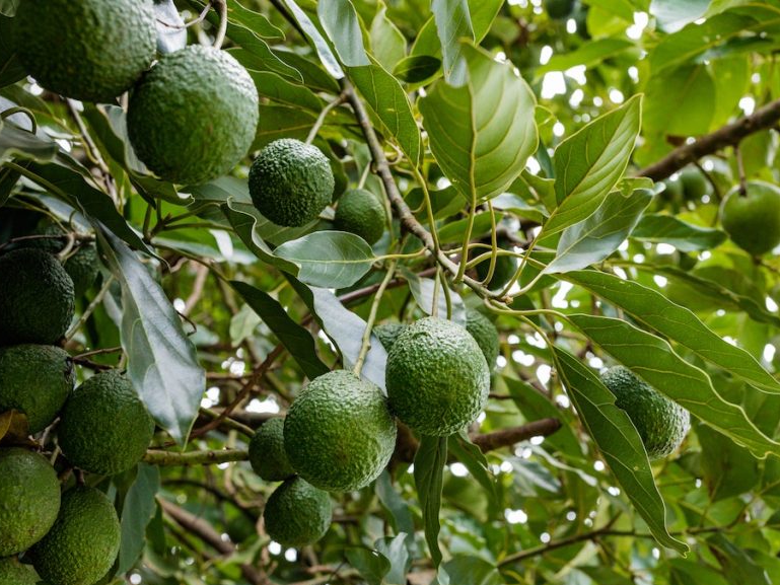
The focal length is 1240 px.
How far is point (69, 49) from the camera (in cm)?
65.4
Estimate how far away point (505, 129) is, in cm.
71.8
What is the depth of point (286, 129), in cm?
100.9
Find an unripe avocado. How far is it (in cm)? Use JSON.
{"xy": [193, 116], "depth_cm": 67.2}
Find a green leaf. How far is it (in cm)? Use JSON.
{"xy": [677, 326], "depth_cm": 85.6}
